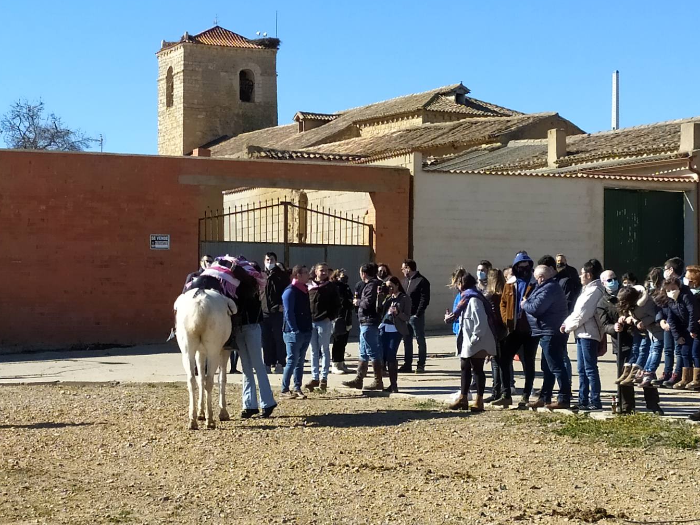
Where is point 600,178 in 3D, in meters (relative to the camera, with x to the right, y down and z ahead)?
(5.77, -1.93, 25.71)

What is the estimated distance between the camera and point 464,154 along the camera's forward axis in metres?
36.3

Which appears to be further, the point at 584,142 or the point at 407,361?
the point at 584,142

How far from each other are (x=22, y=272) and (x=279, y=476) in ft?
45.4

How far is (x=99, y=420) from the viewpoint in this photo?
38.5 ft

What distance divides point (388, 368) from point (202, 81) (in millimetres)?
52201

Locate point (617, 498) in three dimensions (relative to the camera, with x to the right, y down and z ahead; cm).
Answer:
(184, 162, 767)

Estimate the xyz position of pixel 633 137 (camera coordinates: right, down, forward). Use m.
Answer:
(7.88, -3.49, 31.12)

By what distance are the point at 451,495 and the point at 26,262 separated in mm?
15104

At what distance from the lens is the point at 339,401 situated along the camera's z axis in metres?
13.3

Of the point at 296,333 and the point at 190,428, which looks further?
the point at 296,333

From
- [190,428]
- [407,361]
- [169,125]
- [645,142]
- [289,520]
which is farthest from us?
[169,125]

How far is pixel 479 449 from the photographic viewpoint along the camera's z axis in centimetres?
967

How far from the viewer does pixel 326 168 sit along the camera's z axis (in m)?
23.5

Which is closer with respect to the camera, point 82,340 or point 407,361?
point 407,361

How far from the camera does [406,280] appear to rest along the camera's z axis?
17.3 metres

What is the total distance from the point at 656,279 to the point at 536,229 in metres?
10.7

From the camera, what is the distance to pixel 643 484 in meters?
8.12

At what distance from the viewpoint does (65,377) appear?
16728 millimetres

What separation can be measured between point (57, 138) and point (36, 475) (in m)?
55.1

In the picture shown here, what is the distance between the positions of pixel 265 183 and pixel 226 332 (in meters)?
12.0

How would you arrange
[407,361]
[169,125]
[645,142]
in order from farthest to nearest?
[169,125]
[645,142]
[407,361]

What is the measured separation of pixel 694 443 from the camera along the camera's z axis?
9.64m
